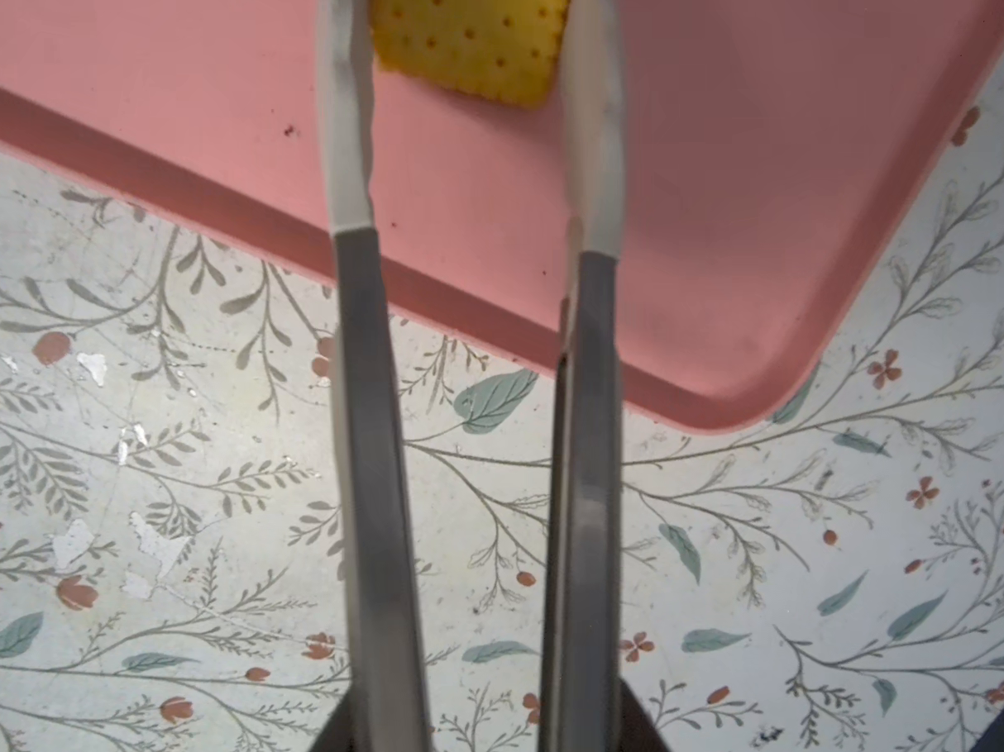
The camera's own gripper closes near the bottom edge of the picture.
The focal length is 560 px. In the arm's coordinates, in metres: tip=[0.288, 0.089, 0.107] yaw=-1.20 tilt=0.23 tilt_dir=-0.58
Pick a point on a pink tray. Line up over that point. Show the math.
Pink tray: at (103, 35)
Going straight down, the gripper lands at: (446, 453)
Error right in the image ≈ -0.079 m
Error up in the image ≈ 0.110 m
Image right, in the arm's axes = (cos(yaw), sin(yaw)) = (cos(-1.20), sin(-1.20)) = (0.362, -0.932)
Image up, in the arm's axes = (-sin(yaw), cos(yaw)) = (0.932, 0.362)
Move = error right × image right + error up × image up = -0.079 × (0.362, -0.932) + 0.110 × (0.932, 0.362) = (0.074, 0.113) m
New position = tip + move = (0.288, 0.089) + (0.074, 0.113) = (0.362, 0.202) m
Distance to move = √(0.074² + 0.113²) = 0.135 m
Lined up before the move (within 0.02 m)? 0.135 ≥ 0.02, so no
